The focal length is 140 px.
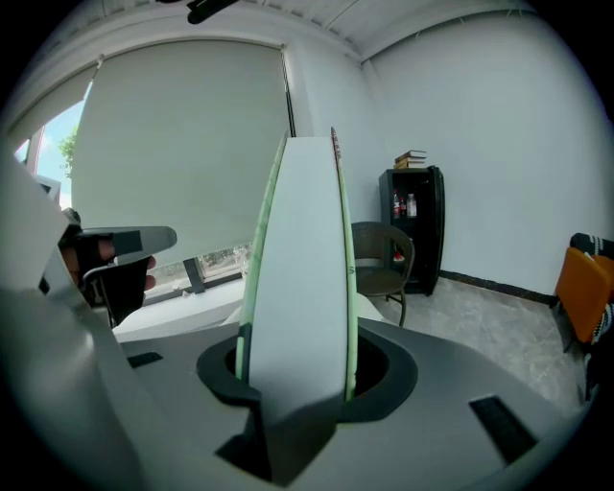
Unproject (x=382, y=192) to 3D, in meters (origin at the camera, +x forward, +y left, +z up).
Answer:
(1.195, -0.694, 0.461)

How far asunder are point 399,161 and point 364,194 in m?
0.418

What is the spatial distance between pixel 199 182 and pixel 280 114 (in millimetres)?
861

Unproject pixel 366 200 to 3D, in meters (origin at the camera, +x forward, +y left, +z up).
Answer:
(1.264, -0.556, 0.389)

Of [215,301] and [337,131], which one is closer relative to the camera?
[215,301]

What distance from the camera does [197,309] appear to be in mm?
659

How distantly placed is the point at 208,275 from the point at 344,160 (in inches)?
55.80

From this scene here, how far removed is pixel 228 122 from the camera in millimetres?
776

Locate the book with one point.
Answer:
(297, 268)

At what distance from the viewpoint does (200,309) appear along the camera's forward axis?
0.662 metres

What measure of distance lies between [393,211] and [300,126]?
100.7cm

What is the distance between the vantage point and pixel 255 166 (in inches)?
37.08

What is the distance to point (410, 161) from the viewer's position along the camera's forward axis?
860 mm

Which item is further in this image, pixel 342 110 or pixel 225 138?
pixel 342 110

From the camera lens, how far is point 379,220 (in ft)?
4.607

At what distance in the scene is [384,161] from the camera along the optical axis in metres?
1.402

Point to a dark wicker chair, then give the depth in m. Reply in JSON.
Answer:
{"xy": [380, 280], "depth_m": 0.743}

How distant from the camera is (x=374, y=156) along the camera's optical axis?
1295 mm

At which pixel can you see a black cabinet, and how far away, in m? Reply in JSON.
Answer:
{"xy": [414, 225], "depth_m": 1.038}
